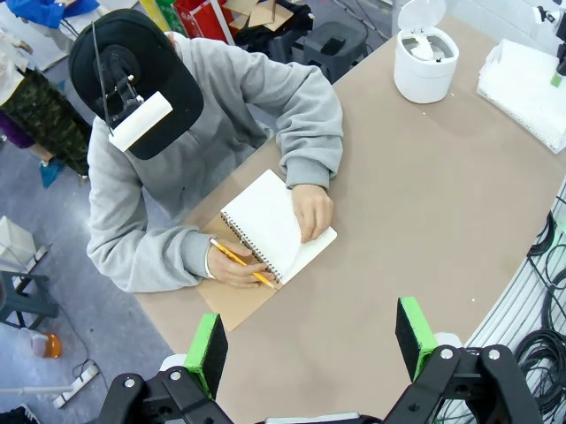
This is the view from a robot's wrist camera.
closest to cam between point x=478, y=376 and point x=355, y=370?

Point x=478, y=376.

Is point x=272, y=160 less than 100cm away from where the picture was taken?

Yes.

point x=386, y=379 further from lens than point x=25, y=298

No.

distance point x=390, y=394 and point x=25, y=298

Approx. 197.0cm.

i need the depth for point x=273, y=389

Approx. 53.4cm.

how about point x=390, y=394, is it farther than 96cm from the camera

No.

Can you estimate how far point x=386, y=379 is from point x=273, y=389?

Approx. 20.9cm.

